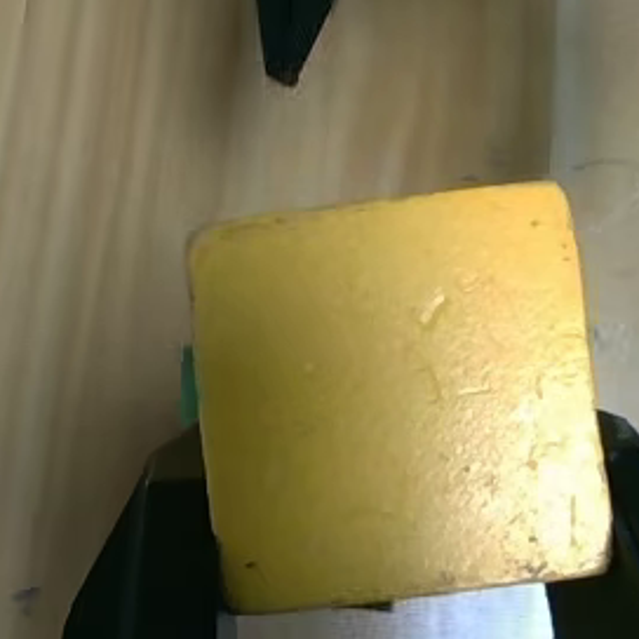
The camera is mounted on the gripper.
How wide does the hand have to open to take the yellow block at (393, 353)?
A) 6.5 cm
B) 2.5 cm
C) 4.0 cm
C) 4.0 cm
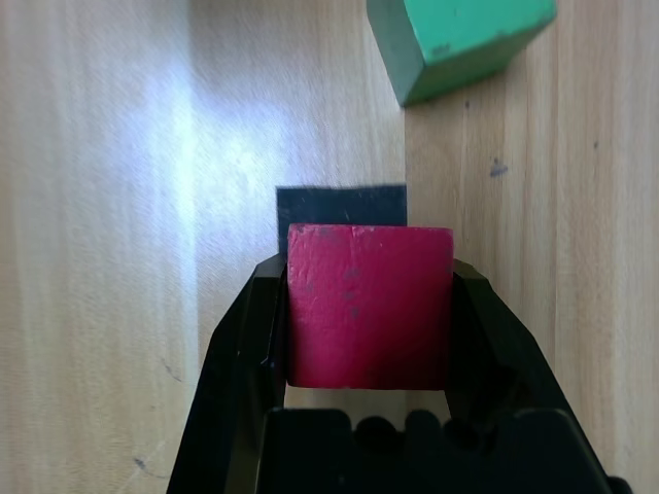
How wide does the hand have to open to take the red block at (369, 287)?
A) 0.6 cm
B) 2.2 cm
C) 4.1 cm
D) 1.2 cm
C) 4.1 cm
